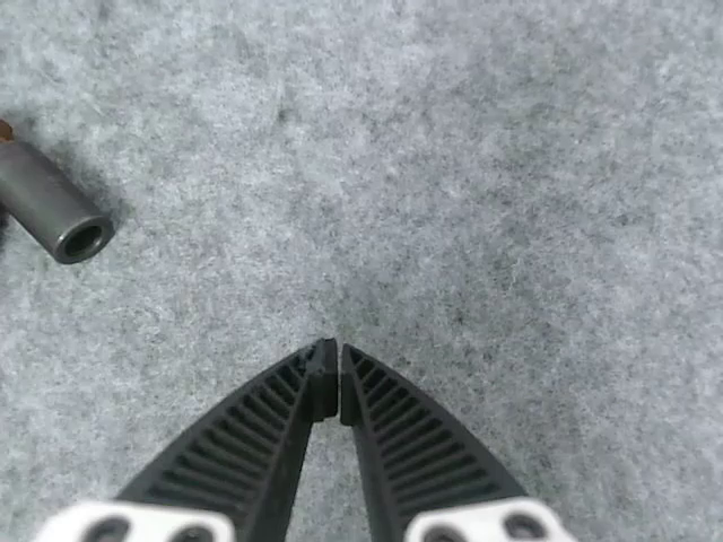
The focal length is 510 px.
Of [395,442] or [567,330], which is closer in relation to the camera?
[395,442]

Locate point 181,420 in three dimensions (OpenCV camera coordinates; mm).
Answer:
(-54, 42, 144)

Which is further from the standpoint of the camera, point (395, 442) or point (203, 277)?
point (203, 277)

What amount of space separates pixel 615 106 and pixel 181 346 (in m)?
0.15

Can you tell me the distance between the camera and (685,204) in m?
0.15

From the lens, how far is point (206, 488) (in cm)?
8.3

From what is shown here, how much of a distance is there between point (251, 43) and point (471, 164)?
0.265 ft

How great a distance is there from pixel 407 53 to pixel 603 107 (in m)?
0.06

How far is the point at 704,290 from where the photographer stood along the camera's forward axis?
150mm

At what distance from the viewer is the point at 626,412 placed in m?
0.14

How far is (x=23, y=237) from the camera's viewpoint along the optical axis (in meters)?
0.15

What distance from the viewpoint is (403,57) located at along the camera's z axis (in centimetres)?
16.3

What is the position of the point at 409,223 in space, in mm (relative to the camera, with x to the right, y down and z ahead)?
(11, -15, 154)

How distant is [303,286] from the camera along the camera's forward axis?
15.0cm

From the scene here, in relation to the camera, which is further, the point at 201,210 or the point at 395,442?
the point at 201,210

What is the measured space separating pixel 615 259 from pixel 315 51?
0.11m

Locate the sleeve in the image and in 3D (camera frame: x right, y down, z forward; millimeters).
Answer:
[57,216], at (-87, -15, 142)

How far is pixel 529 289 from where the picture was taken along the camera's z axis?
15.0 cm
